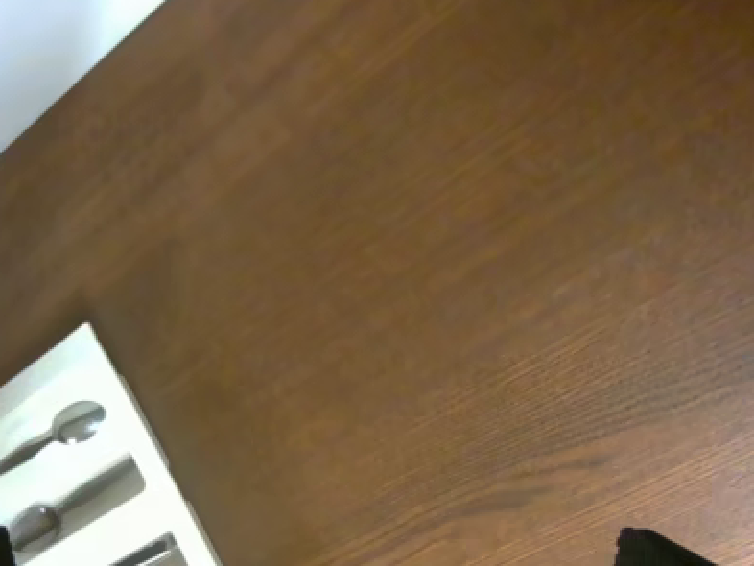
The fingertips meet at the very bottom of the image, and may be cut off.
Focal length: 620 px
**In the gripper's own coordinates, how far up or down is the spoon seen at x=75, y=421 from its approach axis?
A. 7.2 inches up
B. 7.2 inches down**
B.

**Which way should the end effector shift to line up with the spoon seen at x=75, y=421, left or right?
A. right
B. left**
B.

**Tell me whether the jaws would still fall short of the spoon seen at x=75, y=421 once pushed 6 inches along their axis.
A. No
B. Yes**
B.

